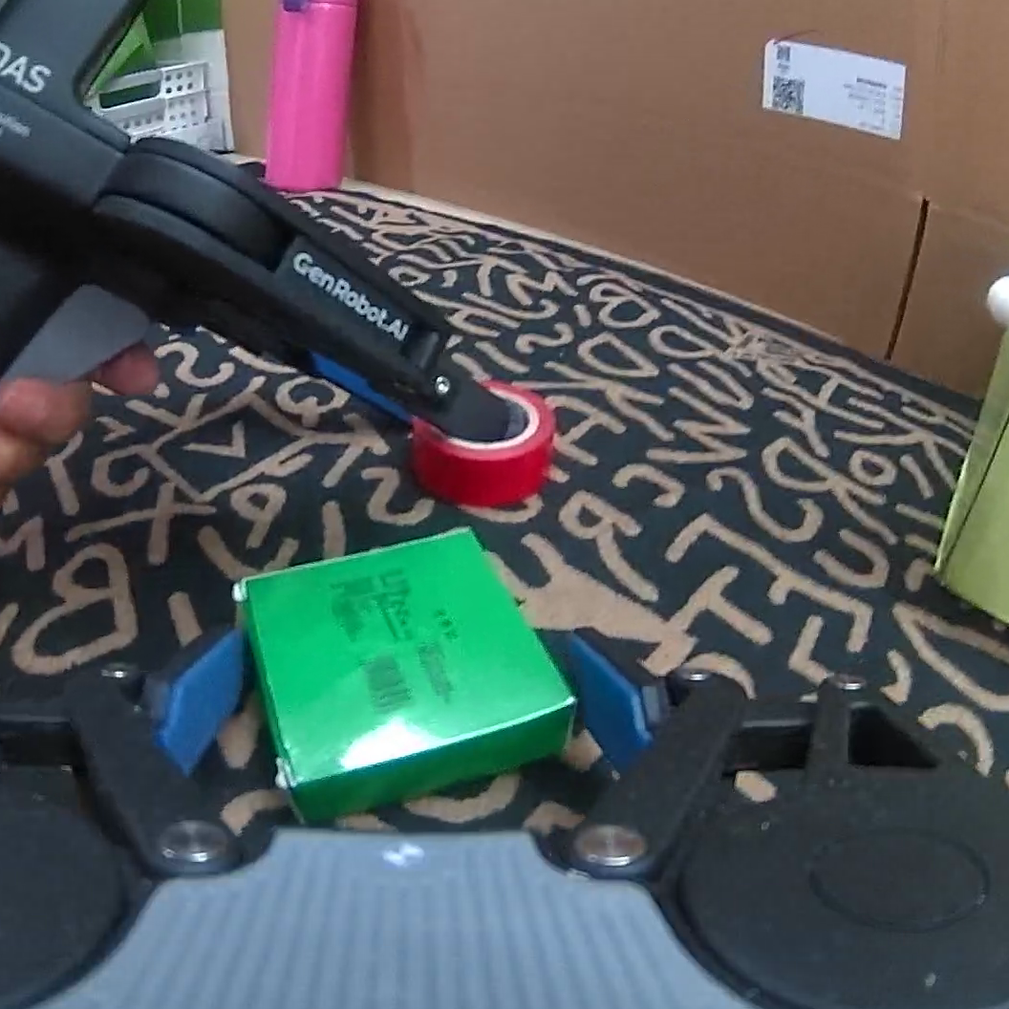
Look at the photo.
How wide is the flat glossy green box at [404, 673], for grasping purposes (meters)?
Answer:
0.055 m
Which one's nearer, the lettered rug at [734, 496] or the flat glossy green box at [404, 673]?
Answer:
the flat glossy green box
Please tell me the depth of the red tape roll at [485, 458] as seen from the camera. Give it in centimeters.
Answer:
21.1 cm
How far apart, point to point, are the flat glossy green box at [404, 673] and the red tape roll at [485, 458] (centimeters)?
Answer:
9.4 cm
